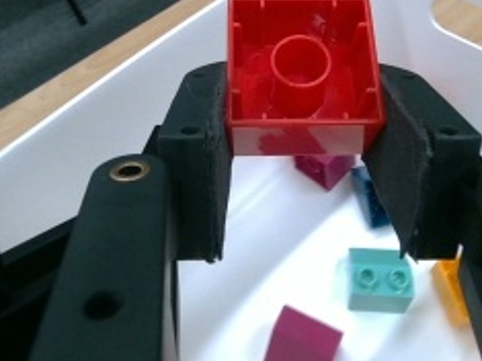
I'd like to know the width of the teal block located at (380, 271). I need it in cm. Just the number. 3.1
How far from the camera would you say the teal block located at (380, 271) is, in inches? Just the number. 9.1
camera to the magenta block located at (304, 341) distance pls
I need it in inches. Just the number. 8.2
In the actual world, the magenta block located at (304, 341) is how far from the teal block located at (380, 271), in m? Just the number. 0.054
